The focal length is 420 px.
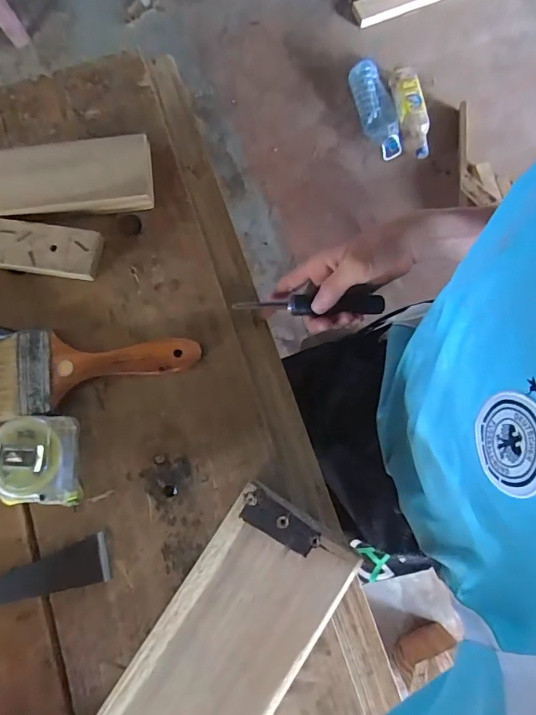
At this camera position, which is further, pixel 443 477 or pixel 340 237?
pixel 340 237

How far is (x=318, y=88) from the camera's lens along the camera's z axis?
4.383 feet

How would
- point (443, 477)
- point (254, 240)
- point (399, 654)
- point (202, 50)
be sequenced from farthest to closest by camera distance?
point (202, 50) → point (254, 240) → point (399, 654) → point (443, 477)

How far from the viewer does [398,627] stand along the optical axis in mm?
1060

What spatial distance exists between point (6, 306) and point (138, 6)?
147.3 cm

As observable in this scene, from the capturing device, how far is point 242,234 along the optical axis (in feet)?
4.002

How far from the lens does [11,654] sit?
320mm

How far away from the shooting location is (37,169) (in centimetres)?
37.4

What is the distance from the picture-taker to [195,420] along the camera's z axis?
0.358 m

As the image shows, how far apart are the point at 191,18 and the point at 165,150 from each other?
129.7cm

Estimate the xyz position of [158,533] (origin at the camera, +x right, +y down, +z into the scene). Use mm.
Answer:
(-88, 141, 340)

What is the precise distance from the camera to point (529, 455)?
0.204 meters

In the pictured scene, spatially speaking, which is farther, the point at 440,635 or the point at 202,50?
the point at 202,50

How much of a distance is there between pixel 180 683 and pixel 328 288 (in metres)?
0.303

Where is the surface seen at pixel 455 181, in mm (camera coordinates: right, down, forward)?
(568, -533, 1287)

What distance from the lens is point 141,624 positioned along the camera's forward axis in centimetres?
32.6

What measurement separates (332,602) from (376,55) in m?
1.555

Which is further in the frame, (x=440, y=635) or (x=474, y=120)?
(x=474, y=120)

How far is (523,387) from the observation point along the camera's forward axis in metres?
0.212

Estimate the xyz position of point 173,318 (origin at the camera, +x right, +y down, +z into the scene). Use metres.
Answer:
(-0.082, -0.034, 0.369)

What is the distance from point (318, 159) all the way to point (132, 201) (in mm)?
1049

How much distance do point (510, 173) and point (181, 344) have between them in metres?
1.302

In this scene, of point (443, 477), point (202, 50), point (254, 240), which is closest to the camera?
point (443, 477)
